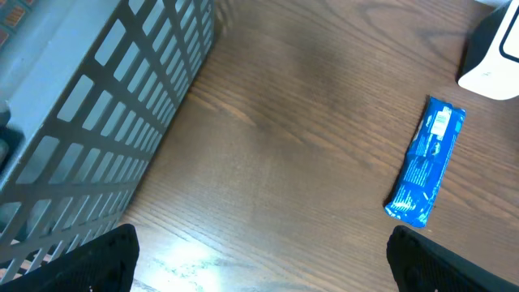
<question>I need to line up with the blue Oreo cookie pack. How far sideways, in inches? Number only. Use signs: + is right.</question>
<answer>9.3</answer>
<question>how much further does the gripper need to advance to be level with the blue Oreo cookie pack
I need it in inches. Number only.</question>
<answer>10.1</answer>
